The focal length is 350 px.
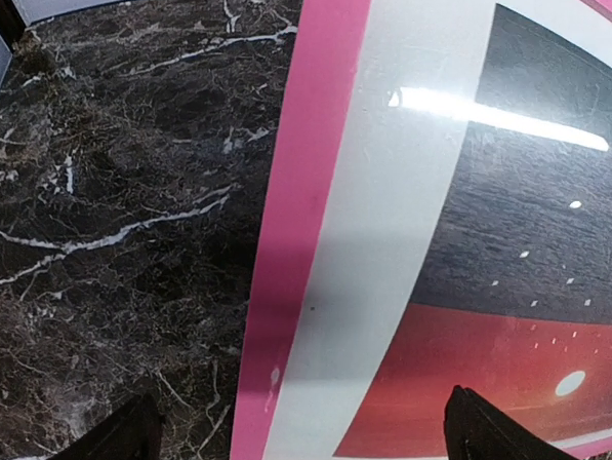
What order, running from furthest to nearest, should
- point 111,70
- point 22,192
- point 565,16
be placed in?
point 111,70 > point 22,192 > point 565,16

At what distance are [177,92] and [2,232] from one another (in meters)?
0.21

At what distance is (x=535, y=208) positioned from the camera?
13.6 centimetres

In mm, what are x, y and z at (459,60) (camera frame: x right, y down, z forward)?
(56, -61, 109)

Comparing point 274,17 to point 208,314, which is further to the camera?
point 274,17

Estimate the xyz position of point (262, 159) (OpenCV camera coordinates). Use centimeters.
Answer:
(-3.6, -5.9, 29.2)

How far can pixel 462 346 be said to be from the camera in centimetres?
16.2

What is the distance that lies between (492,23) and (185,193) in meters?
0.24

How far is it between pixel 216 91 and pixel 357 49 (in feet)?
0.78

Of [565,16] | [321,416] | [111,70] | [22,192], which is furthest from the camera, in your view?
[111,70]

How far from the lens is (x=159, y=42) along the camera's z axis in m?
0.32

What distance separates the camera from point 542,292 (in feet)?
0.51

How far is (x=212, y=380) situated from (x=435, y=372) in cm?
15.4

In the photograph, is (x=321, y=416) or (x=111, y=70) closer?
(x=321, y=416)

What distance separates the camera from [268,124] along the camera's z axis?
30.4 centimetres

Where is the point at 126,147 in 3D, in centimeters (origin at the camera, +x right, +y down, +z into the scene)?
(-15.8, -7.3, 27.8)

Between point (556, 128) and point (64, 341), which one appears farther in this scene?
point (64, 341)

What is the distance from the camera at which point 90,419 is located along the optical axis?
20.5cm

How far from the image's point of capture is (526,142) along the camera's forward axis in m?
0.12

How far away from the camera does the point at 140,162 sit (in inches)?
10.84

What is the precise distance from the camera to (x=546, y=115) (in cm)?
12.0

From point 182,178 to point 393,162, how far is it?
0.667 feet

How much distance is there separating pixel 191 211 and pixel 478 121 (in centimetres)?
21.8
